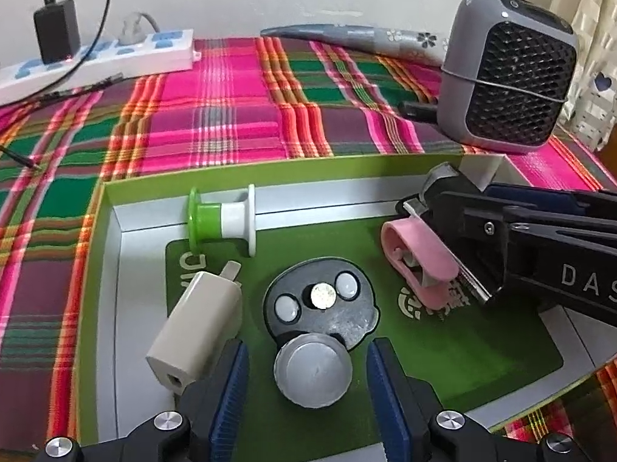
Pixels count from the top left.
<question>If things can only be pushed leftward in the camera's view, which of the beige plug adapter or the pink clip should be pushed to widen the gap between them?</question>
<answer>the beige plug adapter</answer>
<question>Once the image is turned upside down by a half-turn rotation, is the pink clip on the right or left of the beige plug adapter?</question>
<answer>left</answer>
